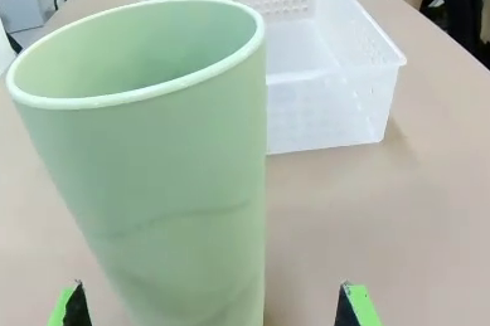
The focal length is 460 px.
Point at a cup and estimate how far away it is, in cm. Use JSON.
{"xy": [171, 185], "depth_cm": 13.0}
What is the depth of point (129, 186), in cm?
12.9
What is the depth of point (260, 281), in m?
0.19
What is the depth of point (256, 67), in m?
0.13
